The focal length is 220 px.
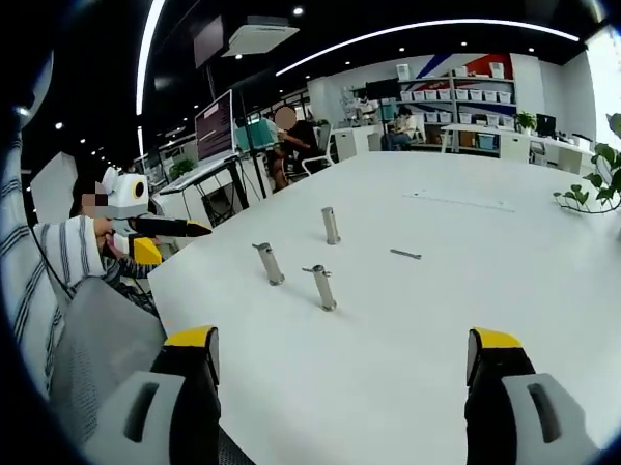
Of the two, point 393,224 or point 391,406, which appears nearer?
point 391,406

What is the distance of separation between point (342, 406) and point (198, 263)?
0.425 metres

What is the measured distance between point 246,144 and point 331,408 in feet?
6.935

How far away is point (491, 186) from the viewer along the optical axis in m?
0.443

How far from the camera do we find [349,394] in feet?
0.514

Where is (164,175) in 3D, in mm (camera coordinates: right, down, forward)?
(-3286, -1252, 3977)

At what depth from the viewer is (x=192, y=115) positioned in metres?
4.548

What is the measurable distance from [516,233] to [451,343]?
0.271 meters

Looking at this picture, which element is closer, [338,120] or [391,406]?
[391,406]

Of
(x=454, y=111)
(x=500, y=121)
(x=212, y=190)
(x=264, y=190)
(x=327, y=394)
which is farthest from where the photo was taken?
(x=454, y=111)

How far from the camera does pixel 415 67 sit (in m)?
3.892

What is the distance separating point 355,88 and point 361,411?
6.617 m

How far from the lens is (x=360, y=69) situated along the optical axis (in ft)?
15.596

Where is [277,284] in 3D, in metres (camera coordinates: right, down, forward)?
(-0.052, 0.079, 0.327)

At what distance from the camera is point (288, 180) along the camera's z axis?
246.2cm

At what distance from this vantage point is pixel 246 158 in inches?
83.10

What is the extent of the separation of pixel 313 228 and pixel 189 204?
5.843 feet

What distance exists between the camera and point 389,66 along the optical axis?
13.950ft

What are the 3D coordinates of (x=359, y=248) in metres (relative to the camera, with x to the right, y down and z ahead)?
(0.081, 0.026, 0.359)

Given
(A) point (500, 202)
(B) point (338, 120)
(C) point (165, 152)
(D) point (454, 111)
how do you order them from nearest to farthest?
(A) point (500, 202) → (D) point (454, 111) → (C) point (165, 152) → (B) point (338, 120)

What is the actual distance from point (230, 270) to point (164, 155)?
5.979 metres

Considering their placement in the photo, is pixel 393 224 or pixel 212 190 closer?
pixel 393 224

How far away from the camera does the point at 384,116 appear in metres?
3.612
